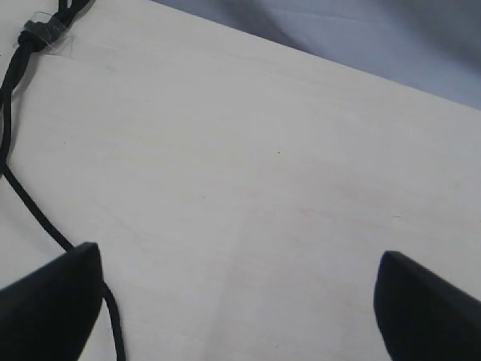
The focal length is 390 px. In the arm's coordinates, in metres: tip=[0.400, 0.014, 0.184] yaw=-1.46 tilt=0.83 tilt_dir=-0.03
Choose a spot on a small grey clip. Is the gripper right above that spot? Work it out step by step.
Small grey clip: at (43, 30)
Going straight down, the gripper lands at: (185, 340)
Error right in the image: about -0.158 m
Error up in the image: about 0.287 m
Image right, in the arm's axes = (cos(yaw), sin(yaw)) = (cos(-1.46), sin(-1.46)) = (0.111, -0.994)
Image up, in the arm's axes = (-sin(yaw), cos(yaw)) = (0.994, 0.111)
Move = error right * image right + error up * image up = -0.158 * (0.111, -0.994) + 0.287 * (0.994, 0.111) = (0.268, 0.189) m
Target = tip + move = (0.400, 0.014) + (0.268, 0.189) = (0.668, 0.203) m
Distance to move = sqrt(0.268^2 + 0.189^2) = 0.328 m
Lined up (within 0.02 m)? 0.328 >= 0.02, so no
